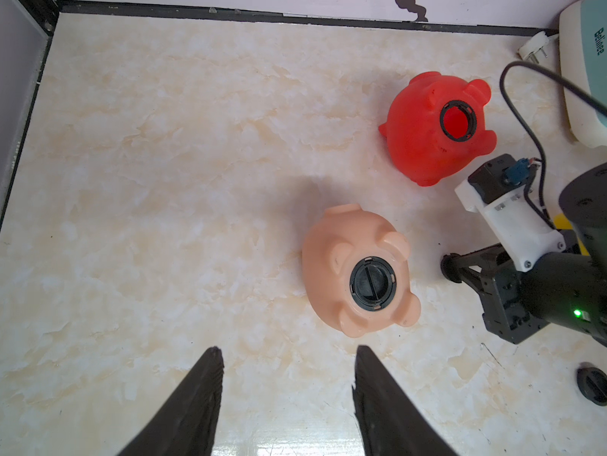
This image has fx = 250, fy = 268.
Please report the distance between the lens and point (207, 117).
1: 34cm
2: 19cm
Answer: 1
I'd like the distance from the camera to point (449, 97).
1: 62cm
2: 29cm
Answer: 2
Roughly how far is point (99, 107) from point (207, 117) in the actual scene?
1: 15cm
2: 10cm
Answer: 1
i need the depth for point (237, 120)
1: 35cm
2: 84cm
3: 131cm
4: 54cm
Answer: 1
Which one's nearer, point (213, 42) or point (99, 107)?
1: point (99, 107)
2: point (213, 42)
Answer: 1
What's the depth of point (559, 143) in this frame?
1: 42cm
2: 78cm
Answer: 1
